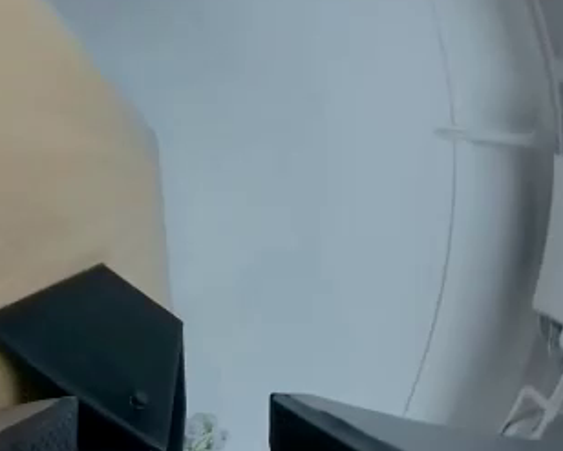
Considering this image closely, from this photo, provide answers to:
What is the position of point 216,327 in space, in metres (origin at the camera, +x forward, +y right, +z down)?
(1.098, -0.256, 0.433)

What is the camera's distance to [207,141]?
3.285 feet

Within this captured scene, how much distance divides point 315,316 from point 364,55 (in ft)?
3.716

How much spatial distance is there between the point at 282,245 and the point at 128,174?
76.9 cm

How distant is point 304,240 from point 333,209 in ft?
0.572

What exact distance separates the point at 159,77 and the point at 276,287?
37.32 inches

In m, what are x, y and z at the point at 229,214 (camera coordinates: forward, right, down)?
(1.057, -0.195, -0.044)

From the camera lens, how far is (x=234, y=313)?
3.654ft

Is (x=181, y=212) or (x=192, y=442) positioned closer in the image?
(x=192, y=442)

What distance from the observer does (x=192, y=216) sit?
1014mm

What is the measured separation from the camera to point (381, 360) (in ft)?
4.561

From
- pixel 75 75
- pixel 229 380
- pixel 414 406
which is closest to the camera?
pixel 75 75

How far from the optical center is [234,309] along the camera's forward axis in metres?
1.112

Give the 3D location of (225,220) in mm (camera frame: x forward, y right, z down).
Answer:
(1055, -209, -23)

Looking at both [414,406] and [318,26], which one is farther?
[414,406]

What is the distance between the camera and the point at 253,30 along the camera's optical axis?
1.009 metres

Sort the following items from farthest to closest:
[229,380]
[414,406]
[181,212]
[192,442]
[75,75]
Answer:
[414,406] > [229,380] > [181,212] > [192,442] > [75,75]

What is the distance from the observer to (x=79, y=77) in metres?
0.243

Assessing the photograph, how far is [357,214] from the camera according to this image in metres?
1.226

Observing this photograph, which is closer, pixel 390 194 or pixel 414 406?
pixel 390 194

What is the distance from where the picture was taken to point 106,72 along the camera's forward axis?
0.846 metres

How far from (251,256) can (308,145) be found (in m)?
0.490

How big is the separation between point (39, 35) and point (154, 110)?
2.819 ft
